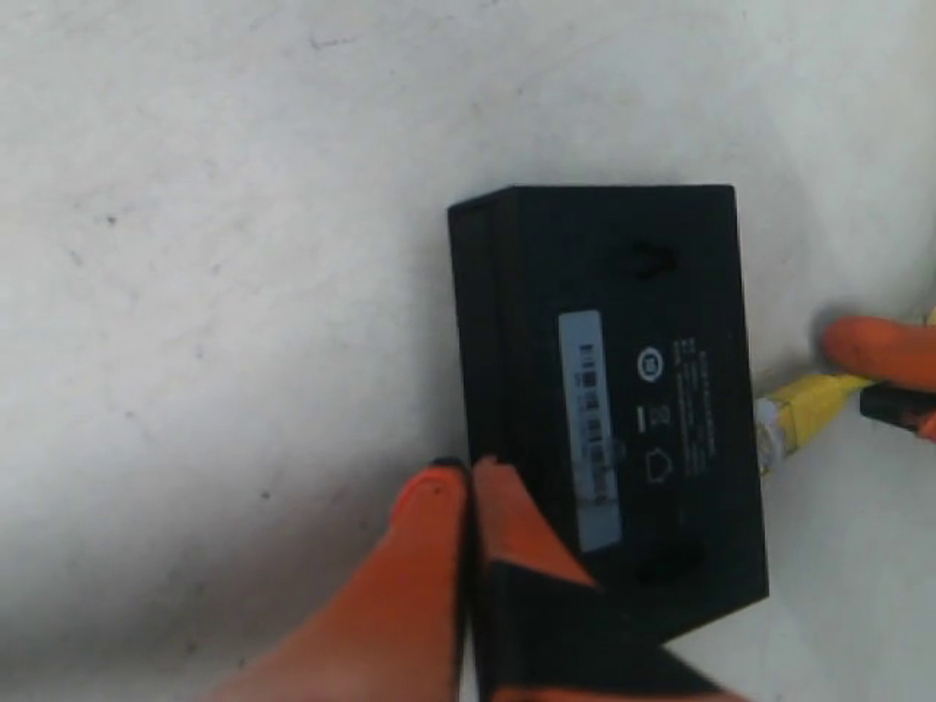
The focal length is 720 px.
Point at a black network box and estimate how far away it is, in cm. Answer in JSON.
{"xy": [600, 296], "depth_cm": 12.5}
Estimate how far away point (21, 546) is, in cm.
9.8
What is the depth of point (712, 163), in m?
0.17
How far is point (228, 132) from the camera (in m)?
0.11
